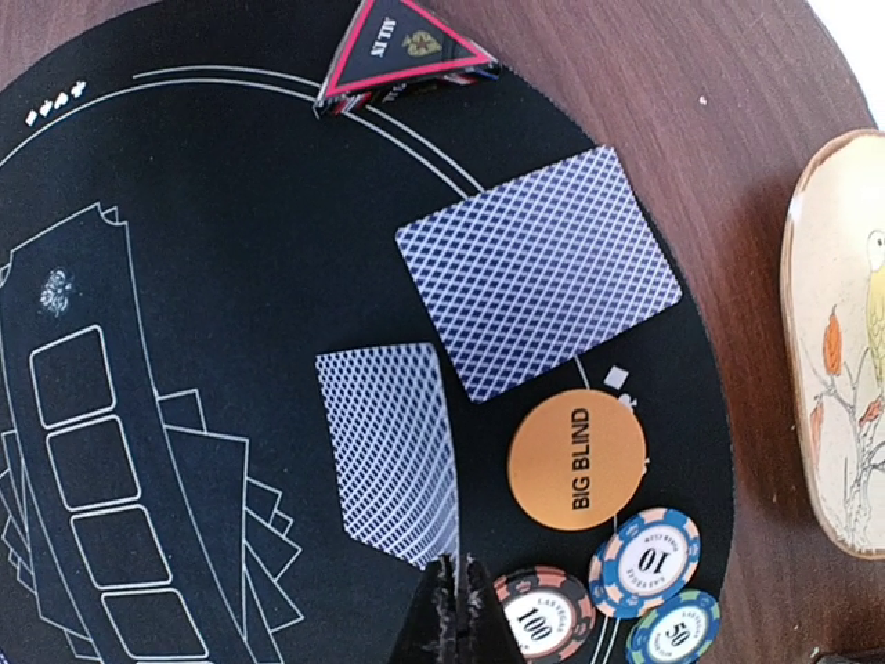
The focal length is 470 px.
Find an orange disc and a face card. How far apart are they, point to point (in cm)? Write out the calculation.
Orange disc: at (575, 469), depth ~ 14.7 cm
Face card: at (545, 266), depth ~ 15.5 cm
Difference across the image ~ 6.8 cm
Depth difference = 15.5 - 14.7 = 0.8 cm
Straight-line distance = sqrt(difference across the image**2 + depth difference**2) = sqrt(6.8**2 + 0.8**2) = 6.8 cm
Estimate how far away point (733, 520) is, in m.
0.154
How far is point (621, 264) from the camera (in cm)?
15.6
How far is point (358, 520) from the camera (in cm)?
14.6
